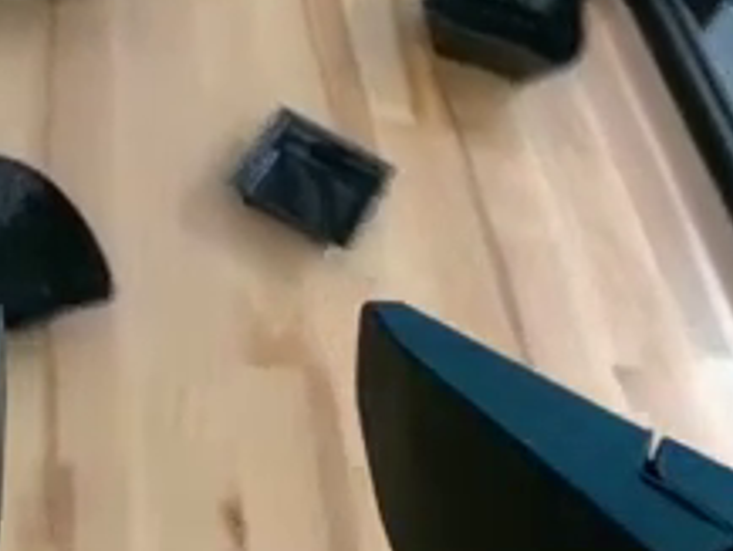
**I'm trying to figure out if the surface at (197, 194) or the surface at (711, 495) is closer to the camera. Which?**
the surface at (711, 495)

**depth of the surface at (403, 258)
Measure in cm.**
approx. 52 cm

**Can you tell me whether the surface at (329, 515) or the surface at (386, 258) is closer to the camera?**
the surface at (329, 515)

**What is the depth value of the surface at (721, 204)? Measure in cm.**
approx. 62 cm

